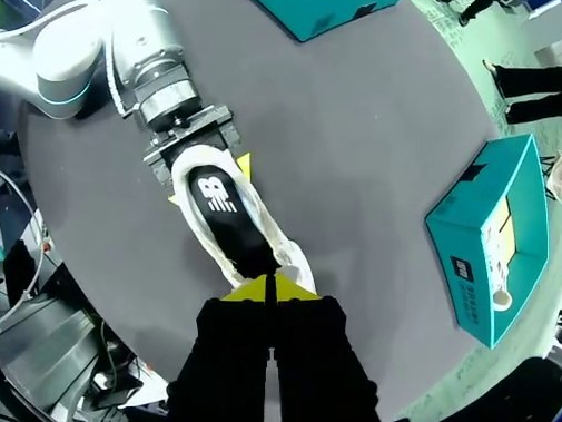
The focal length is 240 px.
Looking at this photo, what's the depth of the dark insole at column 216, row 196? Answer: 301 millimeters
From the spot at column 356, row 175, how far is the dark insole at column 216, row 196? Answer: 217 millimeters
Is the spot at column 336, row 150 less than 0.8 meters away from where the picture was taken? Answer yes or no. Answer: yes
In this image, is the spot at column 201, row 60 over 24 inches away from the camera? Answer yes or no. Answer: no
